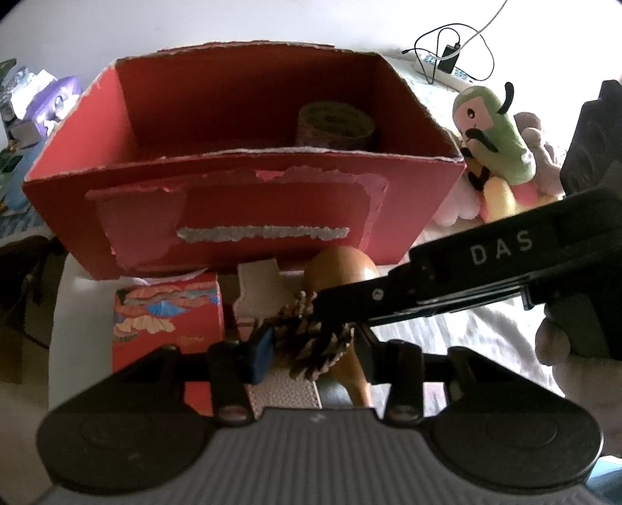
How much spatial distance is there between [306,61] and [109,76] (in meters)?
0.203

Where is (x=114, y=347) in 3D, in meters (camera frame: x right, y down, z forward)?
(-0.124, 0.051, 0.140)

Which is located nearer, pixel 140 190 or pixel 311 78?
pixel 140 190

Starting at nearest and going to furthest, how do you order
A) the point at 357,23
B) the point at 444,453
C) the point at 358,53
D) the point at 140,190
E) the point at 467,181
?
the point at 444,453
the point at 140,190
the point at 358,53
the point at 467,181
the point at 357,23

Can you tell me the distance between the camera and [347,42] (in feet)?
1.640

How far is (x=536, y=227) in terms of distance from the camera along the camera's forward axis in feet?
0.234

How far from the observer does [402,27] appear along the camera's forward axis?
467 millimetres

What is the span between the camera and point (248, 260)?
0.210 metres

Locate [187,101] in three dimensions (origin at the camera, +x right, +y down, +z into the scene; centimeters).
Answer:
(-14.2, -17.6, 25.7)

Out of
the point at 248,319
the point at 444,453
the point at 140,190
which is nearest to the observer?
the point at 444,453

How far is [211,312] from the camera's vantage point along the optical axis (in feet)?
0.541

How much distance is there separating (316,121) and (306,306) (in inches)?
8.89

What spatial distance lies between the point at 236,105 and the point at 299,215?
19.3 centimetres

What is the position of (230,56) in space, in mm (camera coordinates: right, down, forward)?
(-86, -201, 221)

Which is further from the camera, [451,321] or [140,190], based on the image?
[451,321]

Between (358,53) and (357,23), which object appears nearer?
(358,53)

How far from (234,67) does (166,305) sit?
0.764 ft

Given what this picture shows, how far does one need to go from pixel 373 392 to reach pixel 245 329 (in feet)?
0.351

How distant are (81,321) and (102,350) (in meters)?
0.038

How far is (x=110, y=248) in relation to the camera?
0.561 ft

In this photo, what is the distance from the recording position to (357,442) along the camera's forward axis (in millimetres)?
51

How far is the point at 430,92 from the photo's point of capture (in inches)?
18.46

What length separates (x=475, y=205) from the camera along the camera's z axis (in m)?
0.278
